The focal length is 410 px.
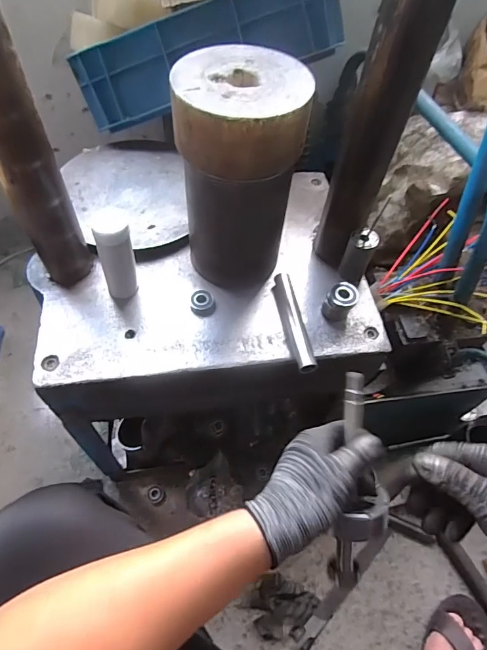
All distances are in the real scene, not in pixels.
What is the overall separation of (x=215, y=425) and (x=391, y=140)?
1.909 ft

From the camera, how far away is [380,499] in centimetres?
40.5

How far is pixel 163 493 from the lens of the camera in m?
0.838

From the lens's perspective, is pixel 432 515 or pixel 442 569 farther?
pixel 442 569

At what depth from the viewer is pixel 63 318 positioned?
1.808 feet

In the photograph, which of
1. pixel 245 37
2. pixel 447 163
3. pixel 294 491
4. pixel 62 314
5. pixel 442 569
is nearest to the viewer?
pixel 294 491

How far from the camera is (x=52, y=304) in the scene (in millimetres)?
562

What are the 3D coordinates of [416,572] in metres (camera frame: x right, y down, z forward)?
(0.331, 0.473, 0.787)

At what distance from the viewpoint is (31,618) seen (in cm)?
28.6

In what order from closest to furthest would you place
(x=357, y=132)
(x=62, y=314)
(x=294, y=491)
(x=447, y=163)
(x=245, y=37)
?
(x=294, y=491), (x=357, y=132), (x=62, y=314), (x=245, y=37), (x=447, y=163)

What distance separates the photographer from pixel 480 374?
75.3cm

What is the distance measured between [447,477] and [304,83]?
40.0cm

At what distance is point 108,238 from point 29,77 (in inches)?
27.43

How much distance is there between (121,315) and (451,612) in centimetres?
78.0

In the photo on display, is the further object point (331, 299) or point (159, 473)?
point (159, 473)

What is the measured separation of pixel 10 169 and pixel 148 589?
1.380 feet

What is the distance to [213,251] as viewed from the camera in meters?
0.545

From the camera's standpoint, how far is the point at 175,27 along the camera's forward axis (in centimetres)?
62.8

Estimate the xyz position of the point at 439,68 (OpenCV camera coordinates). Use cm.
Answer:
(41.6, -54.4, 87.1)

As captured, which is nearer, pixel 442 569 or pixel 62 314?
pixel 62 314

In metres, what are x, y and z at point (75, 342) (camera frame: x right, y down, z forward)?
(-0.218, 0.023, 0.533)

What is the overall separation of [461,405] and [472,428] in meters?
0.098

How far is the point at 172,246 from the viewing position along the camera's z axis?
622 mm
